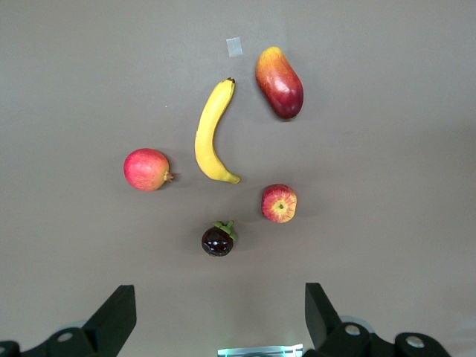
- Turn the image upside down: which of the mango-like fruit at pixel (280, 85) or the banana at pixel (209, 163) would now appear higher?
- the banana
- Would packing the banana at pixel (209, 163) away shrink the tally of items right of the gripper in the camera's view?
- no
